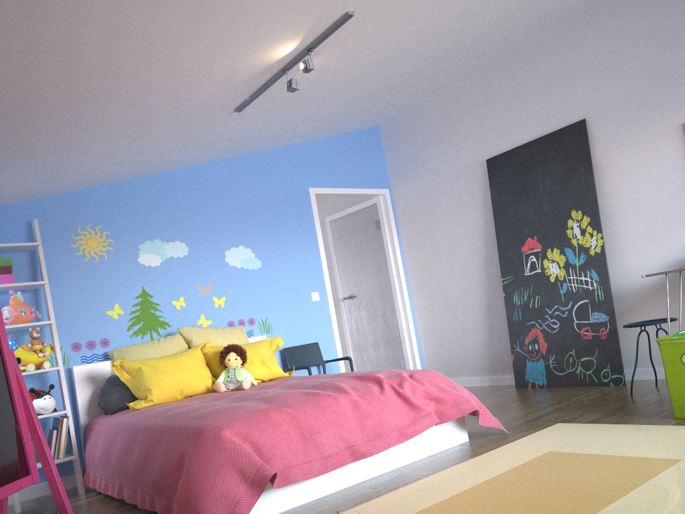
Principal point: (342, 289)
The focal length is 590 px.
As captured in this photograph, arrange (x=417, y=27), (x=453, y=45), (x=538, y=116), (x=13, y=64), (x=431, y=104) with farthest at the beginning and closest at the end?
1. (x=431, y=104)
2. (x=538, y=116)
3. (x=453, y=45)
4. (x=417, y=27)
5. (x=13, y=64)

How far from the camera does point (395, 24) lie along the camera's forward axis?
10.8 feet

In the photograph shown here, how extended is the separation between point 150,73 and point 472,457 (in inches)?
94.8

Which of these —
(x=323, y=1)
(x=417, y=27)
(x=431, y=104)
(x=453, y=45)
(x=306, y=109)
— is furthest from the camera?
(x=431, y=104)

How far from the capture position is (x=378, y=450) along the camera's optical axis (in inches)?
112

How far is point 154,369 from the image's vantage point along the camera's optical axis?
387cm

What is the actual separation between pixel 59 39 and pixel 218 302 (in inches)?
116

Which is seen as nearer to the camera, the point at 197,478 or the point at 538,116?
the point at 197,478

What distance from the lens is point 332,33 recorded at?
119 inches

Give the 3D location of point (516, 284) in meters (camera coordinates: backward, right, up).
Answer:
(-5.02, 1.47, 0.04)

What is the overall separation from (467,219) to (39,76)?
3.97 metres

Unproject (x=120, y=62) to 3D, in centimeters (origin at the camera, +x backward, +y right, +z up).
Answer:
(-251, -94, 96)

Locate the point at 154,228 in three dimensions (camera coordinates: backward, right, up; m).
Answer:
(-4.67, -1.49, 0.48)

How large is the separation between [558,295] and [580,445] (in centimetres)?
208

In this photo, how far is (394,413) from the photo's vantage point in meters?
2.98

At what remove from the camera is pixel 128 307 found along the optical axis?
14.6ft

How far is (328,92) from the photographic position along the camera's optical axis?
422 centimetres

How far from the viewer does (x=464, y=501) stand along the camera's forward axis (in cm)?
229

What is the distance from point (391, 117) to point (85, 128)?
3633mm

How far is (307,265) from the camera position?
18.1 ft

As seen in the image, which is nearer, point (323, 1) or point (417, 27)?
point (323, 1)

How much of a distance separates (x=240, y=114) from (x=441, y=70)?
72.4 inches
